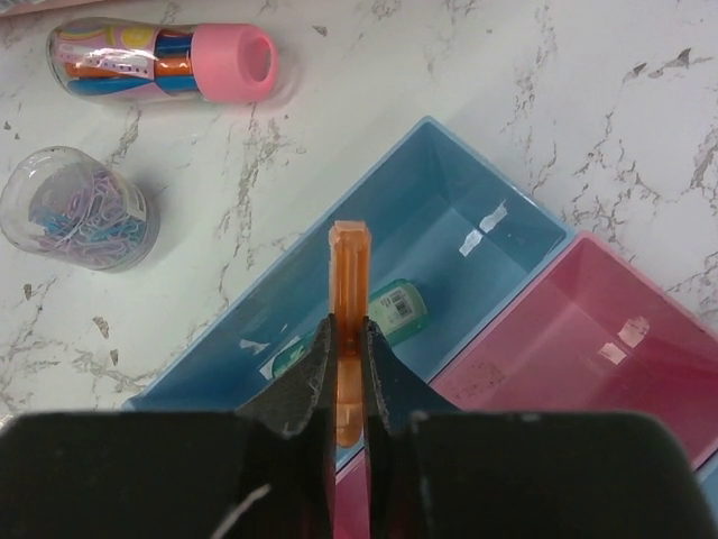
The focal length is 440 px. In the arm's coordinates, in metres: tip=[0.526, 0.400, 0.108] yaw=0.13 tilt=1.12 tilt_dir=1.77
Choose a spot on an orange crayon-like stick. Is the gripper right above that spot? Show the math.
Orange crayon-like stick: pixel (347, 271)
Where the gripper would land: (351, 331)
Error right in the image ≈ 0.002 m
Error up in the image ≈ 0.016 m
Image right, in the arm's axes = (cos(yaw), sin(yaw)) = (cos(0.13), sin(0.13)) = (0.992, 0.130)
Image up, in the arm's axes = (-sin(yaw), cos(yaw)) = (-0.130, 0.992)
Move = error right × image right + error up × image up = 0.002 × (0.992, 0.130) + 0.016 × (-0.130, 0.992) = (0.000, 0.016) m
New position = tip + move = (0.526, 0.400) + (0.000, 0.016) = (0.526, 0.416) m
Length of the move = √(0.000² + 0.016²) = 0.016 m
Lined up (within 0.02 m)? 0.016 < 0.02, so yes
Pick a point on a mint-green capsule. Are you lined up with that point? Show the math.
Mint-green capsule: pixel (396, 310)
Where the gripper would land: (351, 331)
Error right in the image ≈ 0.012 m
Error up in the image ≈ 0.017 m
Image right, in the arm's axes = (cos(yaw), sin(yaw)) = (cos(0.13), sin(0.13)) = (0.992, 0.130)
Image up, in the arm's axes = (-sin(yaw), cos(yaw)) = (-0.130, 0.992)
Move = error right × image right + error up × image up = 0.012 × (0.992, 0.130) + 0.017 × (-0.130, 0.992) = (0.010, 0.018) m
New position = tip + move = (0.526, 0.400) + (0.010, 0.018) = (0.536, 0.418) m
Length of the move = √(0.010² + 0.018²) = 0.021 m
Lined up (within 0.02 m)? 0.021 ≥ 0.02, so no
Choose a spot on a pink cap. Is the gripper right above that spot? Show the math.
Pink cap: pixel (223, 63)
Where the gripper would land: (351, 331)
Error right in the image ≈ -0.078 m
Error up in the image ≈ 0.154 m
Image right, in the arm's axes = (cos(yaw), sin(yaw)) = (cos(0.13), sin(0.13)) = (0.992, 0.130)
Image up, in the arm's axes = (-sin(yaw), cos(yaw)) = (-0.130, 0.992)
Move = error right × image right + error up × image up = -0.078 × (0.992, 0.130) + 0.154 × (-0.130, 0.992) = (-0.097, 0.143) m
New position = tip + move = (0.526, 0.400) + (-0.097, 0.143) = (0.429, 0.543) m
Length of the move = √((-0.097)² + 0.143²) = 0.173 m
Lined up (within 0.02 m)? 0.173 ≥ 0.02, so no
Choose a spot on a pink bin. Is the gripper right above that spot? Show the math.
Pink bin: pixel (606, 337)
Where the gripper would land: (351, 331)
Error right in the image ≈ 0.111 m
Error up in the image ≈ 0.003 m
Image right, in the arm's axes = (cos(yaw), sin(yaw)) = (cos(0.13), sin(0.13)) = (0.992, 0.130)
Image up, in the arm's axes = (-sin(yaw), cos(yaw)) = (-0.130, 0.992)
Move = error right × image right + error up × image up = 0.111 × (0.992, 0.130) + 0.003 × (-0.130, 0.992) = (0.110, 0.017) m
New position = tip + move = (0.526, 0.400) + (0.110, 0.017) = (0.636, 0.417) m
Length of the move = √(0.110² + 0.017²) = 0.111 m
Lined up (within 0.02 m)? 0.111 ≥ 0.02, so no
